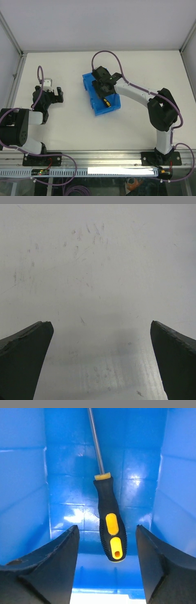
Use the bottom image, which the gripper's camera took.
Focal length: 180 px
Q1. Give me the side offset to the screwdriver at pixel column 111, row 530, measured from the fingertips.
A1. The lateral move that lines the hand up with the screwdriver at pixel column 111, row 530 is 0.3 cm to the right.

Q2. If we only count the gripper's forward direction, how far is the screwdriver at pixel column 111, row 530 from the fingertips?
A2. The fingertips would draw even with the screwdriver at pixel column 111, row 530 after a forward move of 1.8 cm.

